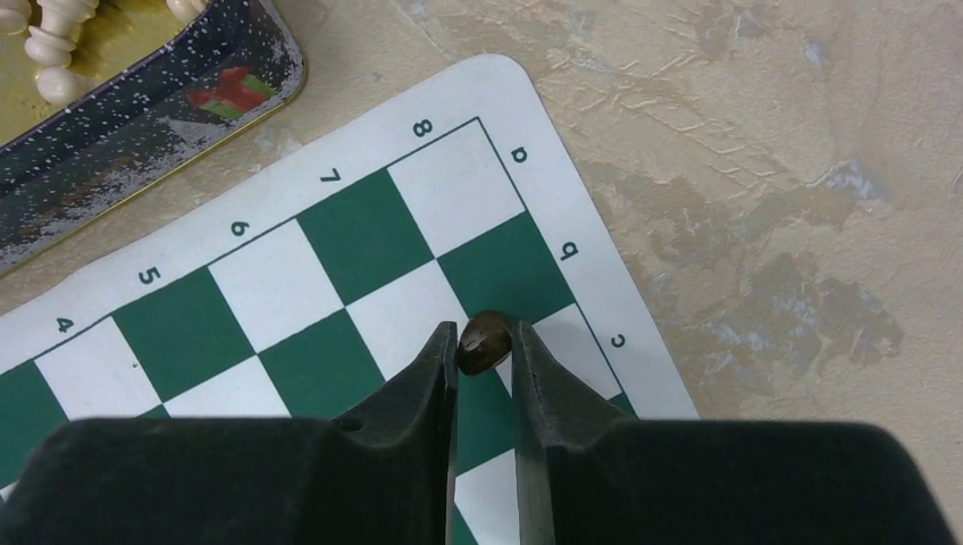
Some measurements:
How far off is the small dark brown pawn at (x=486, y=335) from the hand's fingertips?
0.6 cm
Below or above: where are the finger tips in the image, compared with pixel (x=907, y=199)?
below
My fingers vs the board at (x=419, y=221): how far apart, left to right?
2.4 cm to the left
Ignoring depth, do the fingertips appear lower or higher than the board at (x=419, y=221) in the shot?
lower
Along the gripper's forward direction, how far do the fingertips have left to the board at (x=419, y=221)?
4.4 cm
